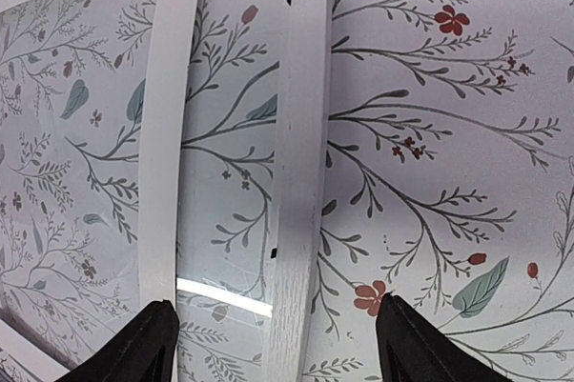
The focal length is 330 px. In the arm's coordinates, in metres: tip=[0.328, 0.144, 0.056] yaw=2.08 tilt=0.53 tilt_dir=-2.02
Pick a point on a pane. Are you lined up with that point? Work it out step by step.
Pane: pixel (69, 50)
Going straight down, the gripper lands at: (308, 267)
Offset right in the image ~ -0.161 m
Offset up in the image ~ 0.124 m
Image right, in the arm's axes = (cos(yaw), sin(yaw)) = (cos(2.08), sin(2.08)) = (-0.487, 0.873)
Image up, in the arm's axes = (-sin(yaw), cos(yaw)) = (-0.873, -0.487)
Move = offset right * image right + offset up * image up = -0.161 * (-0.487, 0.873) + 0.124 * (-0.873, -0.487) = (-0.030, -0.201) m
Goal = tip + move = (0.328, 0.144) + (-0.030, -0.201) = (0.298, -0.057) m
Length of the move = sqrt((-0.030)**2 + (-0.201)**2) = 0.203 m
Lined up (within 0.02 m)? 0.203 >= 0.02, so no
